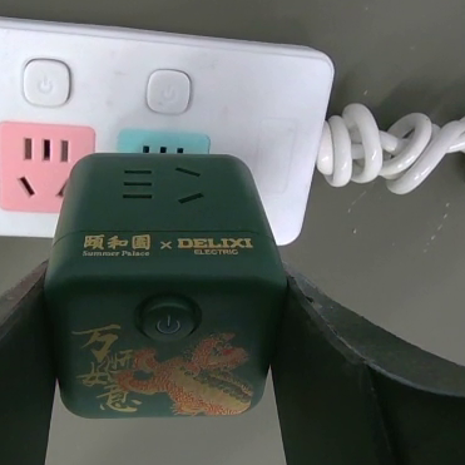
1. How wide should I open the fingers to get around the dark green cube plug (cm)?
Around 5.4cm across.
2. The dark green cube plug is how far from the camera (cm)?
Somewhere near 10.9cm.
